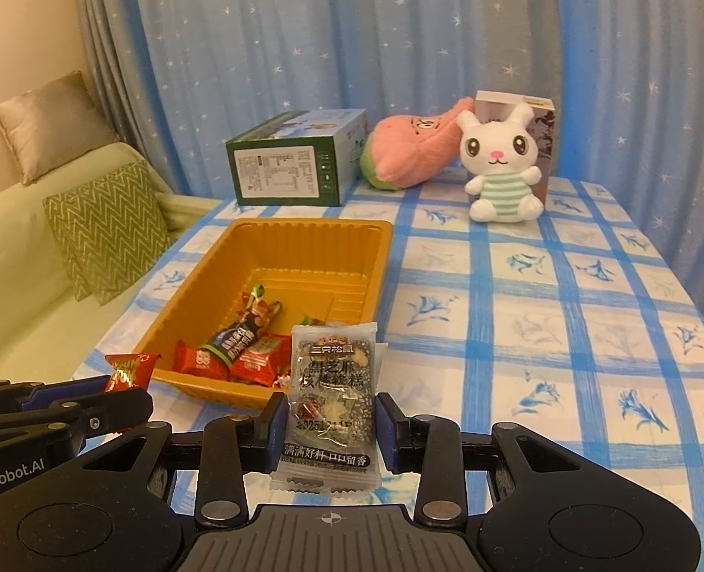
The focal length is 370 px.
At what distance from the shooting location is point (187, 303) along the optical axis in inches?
14.85

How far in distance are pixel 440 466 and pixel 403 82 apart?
2.973 feet

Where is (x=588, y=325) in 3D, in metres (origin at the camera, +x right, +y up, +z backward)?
(0.275, -0.041, -0.375)

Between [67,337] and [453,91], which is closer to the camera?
[453,91]

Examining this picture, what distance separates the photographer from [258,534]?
4.8 centimetres

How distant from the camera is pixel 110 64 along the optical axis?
3.514ft

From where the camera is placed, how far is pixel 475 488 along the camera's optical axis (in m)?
0.229

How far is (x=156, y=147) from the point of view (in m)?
1.280

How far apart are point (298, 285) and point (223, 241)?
4.34 inches

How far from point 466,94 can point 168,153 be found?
111.9cm

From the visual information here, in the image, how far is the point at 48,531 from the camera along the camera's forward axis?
0.036 meters

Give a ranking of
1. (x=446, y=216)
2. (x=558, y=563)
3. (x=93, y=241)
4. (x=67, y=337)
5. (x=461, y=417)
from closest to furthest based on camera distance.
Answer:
(x=558, y=563) < (x=461, y=417) < (x=446, y=216) < (x=67, y=337) < (x=93, y=241)

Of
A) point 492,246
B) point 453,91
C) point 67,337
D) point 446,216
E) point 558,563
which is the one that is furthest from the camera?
point 67,337

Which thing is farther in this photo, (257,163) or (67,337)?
(67,337)

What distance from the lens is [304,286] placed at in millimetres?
470

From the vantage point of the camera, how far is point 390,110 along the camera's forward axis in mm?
857

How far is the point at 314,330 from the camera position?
16.4 cm

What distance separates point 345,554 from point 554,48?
0.858m

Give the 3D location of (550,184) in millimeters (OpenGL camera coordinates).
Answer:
(418, 218, -696)

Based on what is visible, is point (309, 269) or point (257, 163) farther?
point (257, 163)

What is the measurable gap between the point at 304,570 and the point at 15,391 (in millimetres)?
180

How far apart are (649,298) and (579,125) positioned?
1.557 feet

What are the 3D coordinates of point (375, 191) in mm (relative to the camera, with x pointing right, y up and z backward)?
(44, 175, -686)
